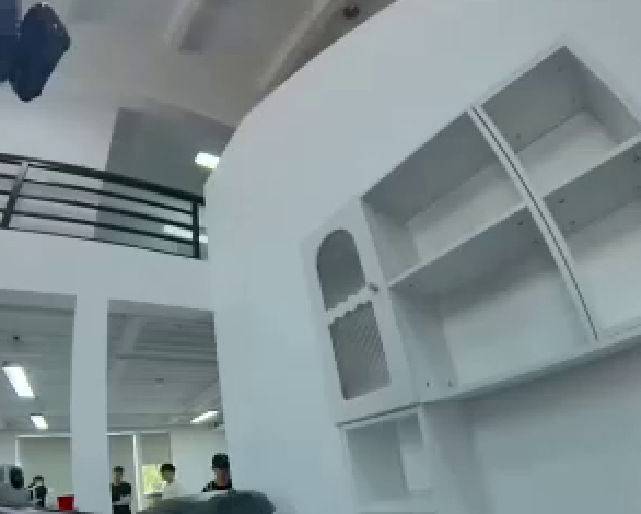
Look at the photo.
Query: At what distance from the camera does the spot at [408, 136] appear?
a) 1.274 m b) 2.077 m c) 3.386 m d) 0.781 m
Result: a
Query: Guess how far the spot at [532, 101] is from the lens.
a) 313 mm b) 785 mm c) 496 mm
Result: b
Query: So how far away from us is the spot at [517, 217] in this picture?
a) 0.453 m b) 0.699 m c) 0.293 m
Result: b
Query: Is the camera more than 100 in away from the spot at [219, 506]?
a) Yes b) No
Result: b
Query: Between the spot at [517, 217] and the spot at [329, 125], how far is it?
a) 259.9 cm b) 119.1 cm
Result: b
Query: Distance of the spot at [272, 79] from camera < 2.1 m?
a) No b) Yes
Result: a
